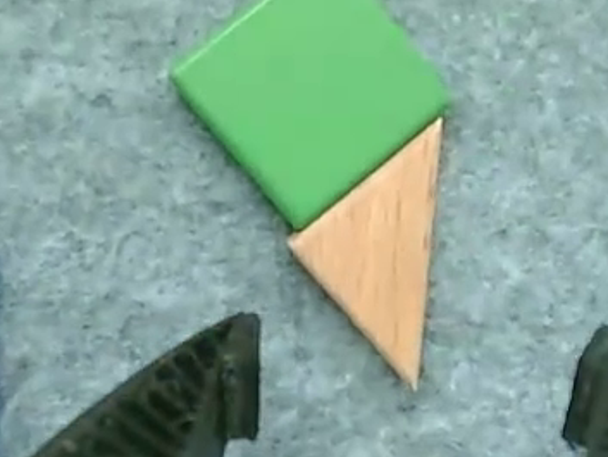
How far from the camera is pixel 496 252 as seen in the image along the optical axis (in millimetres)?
143

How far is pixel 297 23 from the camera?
12.9cm

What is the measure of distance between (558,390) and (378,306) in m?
0.041

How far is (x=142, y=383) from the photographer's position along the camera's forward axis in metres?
0.106

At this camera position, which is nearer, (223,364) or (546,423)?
(223,364)

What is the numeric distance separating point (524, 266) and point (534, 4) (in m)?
0.048

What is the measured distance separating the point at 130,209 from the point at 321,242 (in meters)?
0.035

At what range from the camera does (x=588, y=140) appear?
143 millimetres

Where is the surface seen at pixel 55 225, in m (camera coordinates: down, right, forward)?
(-0.001, -0.044, 0.137)

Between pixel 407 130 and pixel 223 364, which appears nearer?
pixel 223 364

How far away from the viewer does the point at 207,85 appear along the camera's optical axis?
128mm

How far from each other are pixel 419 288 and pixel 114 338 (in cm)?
5.5

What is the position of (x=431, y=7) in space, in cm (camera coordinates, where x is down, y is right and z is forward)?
(-4.0, 2.3, 13.8)

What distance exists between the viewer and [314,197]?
0.432 feet

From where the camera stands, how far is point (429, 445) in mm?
146

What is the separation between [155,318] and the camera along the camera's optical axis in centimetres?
14.0

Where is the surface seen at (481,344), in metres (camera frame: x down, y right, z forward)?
(0.021, 0.033, 0.145)

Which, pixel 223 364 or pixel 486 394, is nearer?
pixel 223 364

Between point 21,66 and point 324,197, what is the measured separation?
57 mm

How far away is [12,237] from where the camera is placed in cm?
13.7

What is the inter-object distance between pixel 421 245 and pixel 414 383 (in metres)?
0.024
